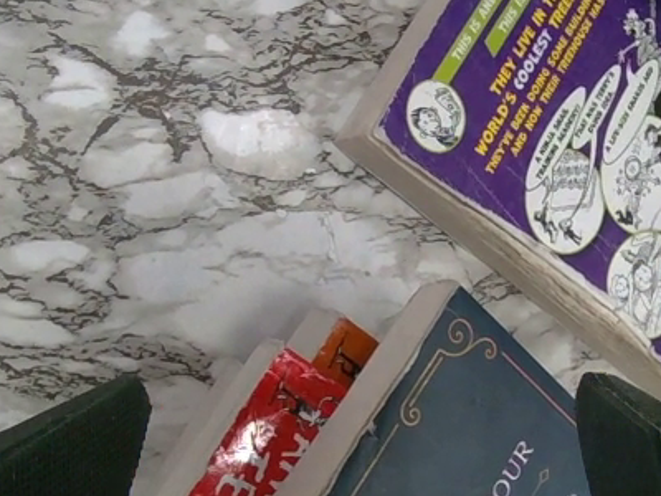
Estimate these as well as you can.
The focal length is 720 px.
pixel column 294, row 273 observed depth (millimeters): 248
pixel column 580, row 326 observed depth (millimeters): 278
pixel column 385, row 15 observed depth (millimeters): 256
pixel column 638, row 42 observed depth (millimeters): 268
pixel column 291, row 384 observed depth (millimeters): 182
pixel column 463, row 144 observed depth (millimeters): 238
